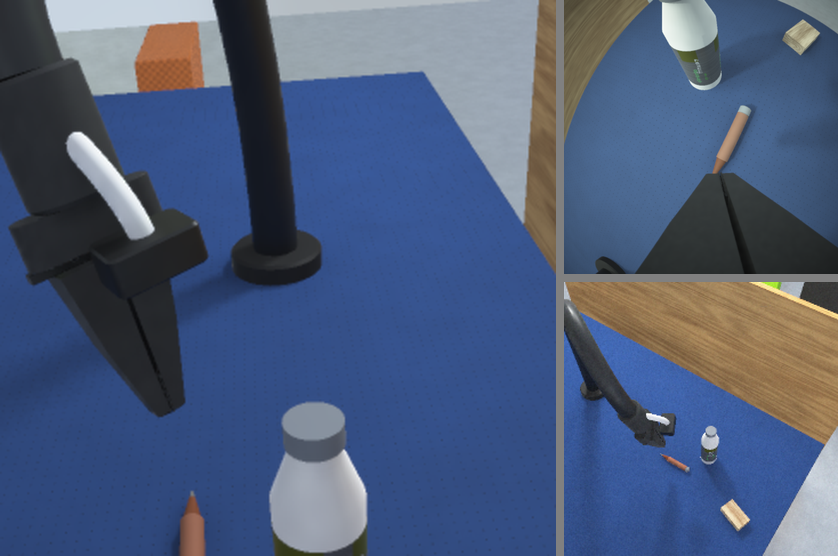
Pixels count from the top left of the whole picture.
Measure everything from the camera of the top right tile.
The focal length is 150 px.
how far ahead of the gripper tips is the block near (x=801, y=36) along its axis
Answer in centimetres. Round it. The block near (x=801, y=36) is 10 centimetres ahead.
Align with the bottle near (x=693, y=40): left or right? My answer: left.
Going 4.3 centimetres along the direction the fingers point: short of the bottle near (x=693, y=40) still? No
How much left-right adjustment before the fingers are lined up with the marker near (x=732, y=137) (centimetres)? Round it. Roughly 2 centimetres to the right.
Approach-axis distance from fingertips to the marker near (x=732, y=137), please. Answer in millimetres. Roughly 79 millimetres ahead of the tips.
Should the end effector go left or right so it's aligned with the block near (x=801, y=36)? It's right for the block near (x=801, y=36).
